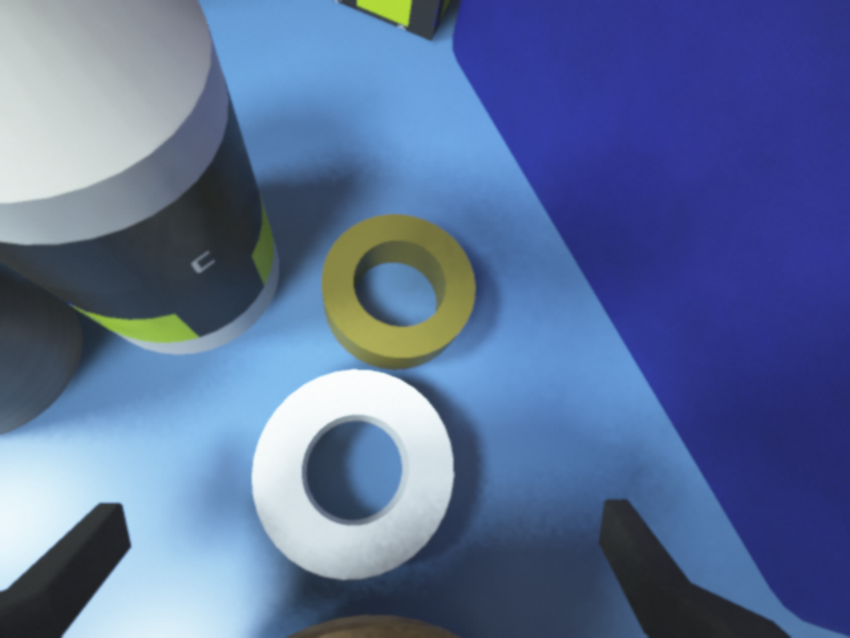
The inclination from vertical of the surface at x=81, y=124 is 34°.
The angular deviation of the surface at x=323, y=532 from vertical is 90°.
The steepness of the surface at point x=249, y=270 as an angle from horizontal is 90°.
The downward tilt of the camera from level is 70°.
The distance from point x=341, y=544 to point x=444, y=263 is 9.5 cm.
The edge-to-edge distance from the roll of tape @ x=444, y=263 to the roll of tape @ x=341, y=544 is 0.6 cm.
